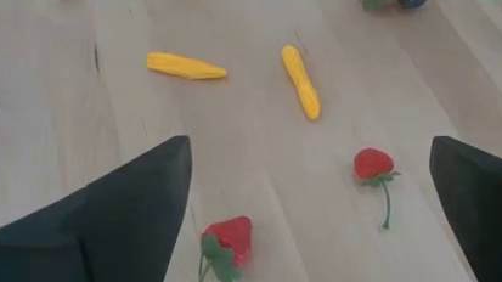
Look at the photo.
Starting from the middle of the photo, should the arm slide right or left to avoid the green stem at (387, 225)? -> Left.
A graduated filter darkens the photo progressively toward its top edge. Which of the red strawberry at (373, 163) or the green stem at (387, 225) gets darkened more? -> The red strawberry.
Judged from the camera's view, is the sentence 'the green stem at (387, 225) is not on the gripper's left' true or false? -> True.
If the picture were flipped upside down, would the red strawberry at (373, 163) be below the green stem at (387, 225)? -> Yes.
